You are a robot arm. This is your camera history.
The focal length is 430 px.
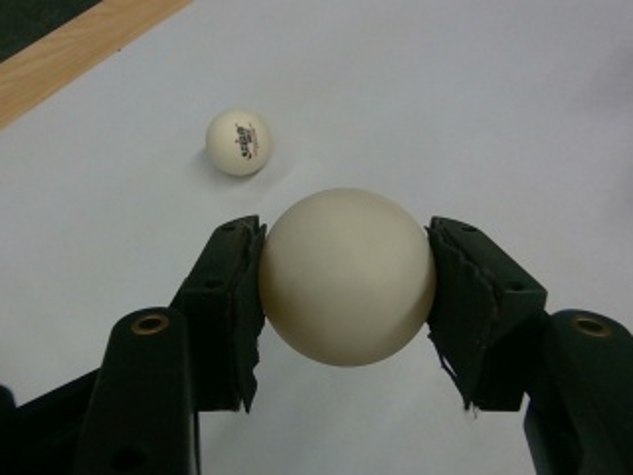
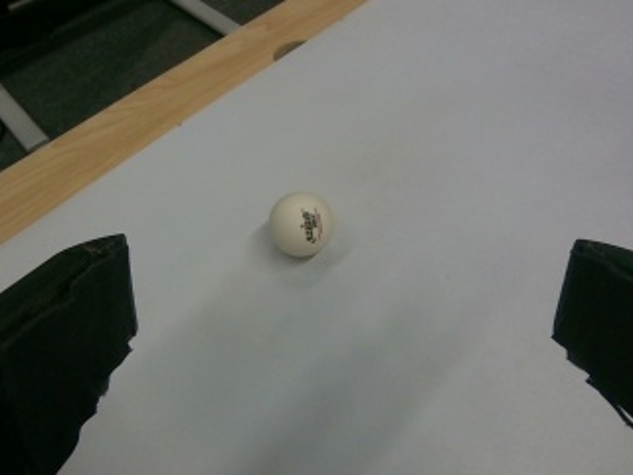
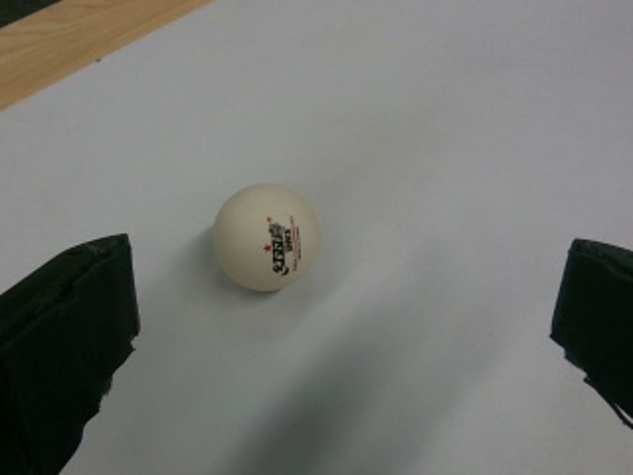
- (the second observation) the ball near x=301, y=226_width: 0.037 metres.
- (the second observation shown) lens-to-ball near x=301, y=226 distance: 0.251 metres.
